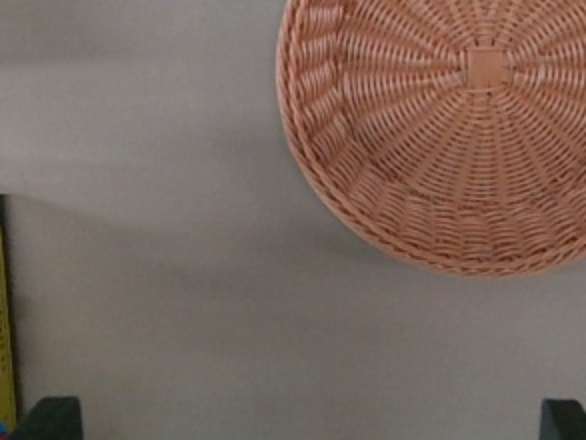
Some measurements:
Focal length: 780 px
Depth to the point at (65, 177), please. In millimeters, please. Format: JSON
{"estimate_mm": 643}
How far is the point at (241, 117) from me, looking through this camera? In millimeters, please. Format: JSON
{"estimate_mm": 602}
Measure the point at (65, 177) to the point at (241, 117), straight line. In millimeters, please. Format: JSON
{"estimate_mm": 154}
